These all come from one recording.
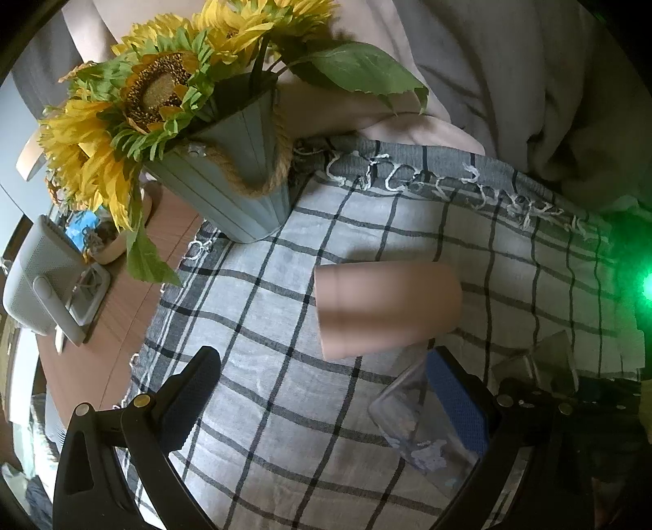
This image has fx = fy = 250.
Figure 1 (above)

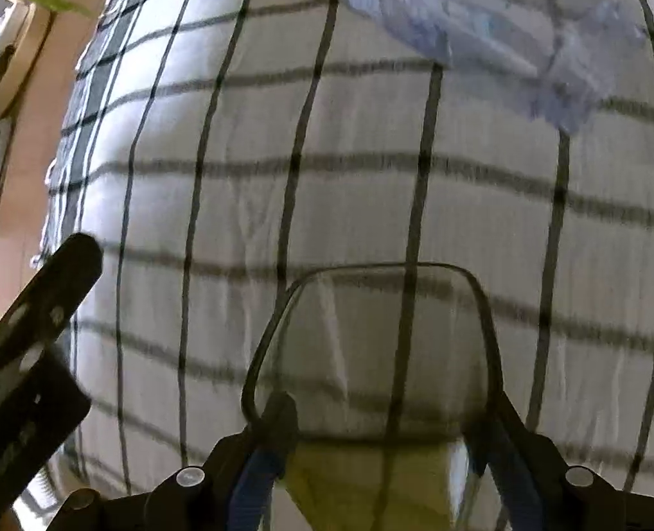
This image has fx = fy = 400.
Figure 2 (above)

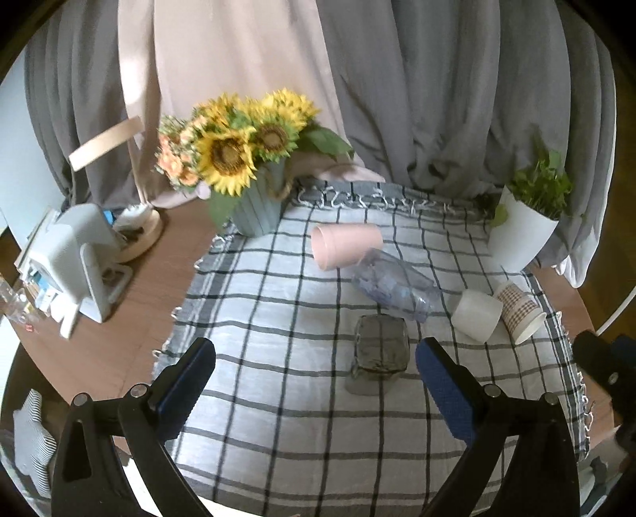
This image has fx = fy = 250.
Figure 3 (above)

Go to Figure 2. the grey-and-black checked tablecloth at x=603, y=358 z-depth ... 0.13 m
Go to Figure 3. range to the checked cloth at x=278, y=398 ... 0.26 m
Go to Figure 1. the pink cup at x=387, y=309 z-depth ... 0.16 m
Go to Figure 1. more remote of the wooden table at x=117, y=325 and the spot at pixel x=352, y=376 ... the wooden table at x=117, y=325
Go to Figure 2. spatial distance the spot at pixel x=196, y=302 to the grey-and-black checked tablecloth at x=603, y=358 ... 0.20 m
